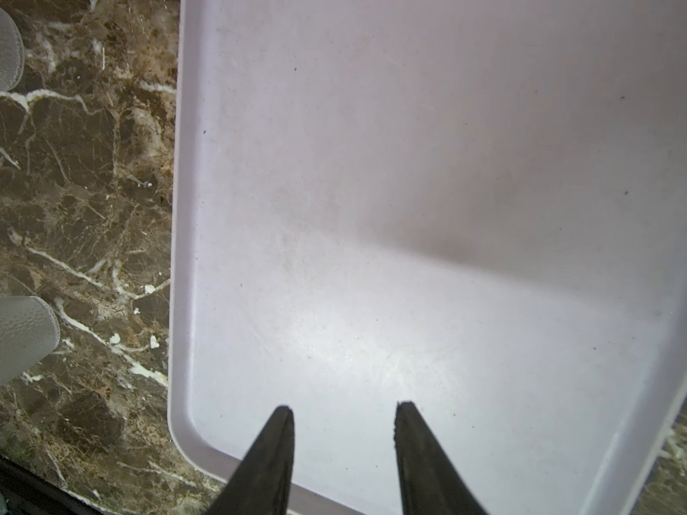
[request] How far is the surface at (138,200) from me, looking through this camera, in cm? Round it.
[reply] 20 cm.
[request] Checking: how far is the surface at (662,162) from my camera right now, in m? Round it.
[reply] 0.12 m.
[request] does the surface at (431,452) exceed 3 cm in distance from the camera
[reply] Yes.
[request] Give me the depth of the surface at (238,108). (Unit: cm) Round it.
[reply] 17 cm.
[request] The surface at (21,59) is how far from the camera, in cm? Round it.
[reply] 20 cm.
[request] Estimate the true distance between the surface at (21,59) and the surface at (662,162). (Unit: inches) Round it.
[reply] 15 in.
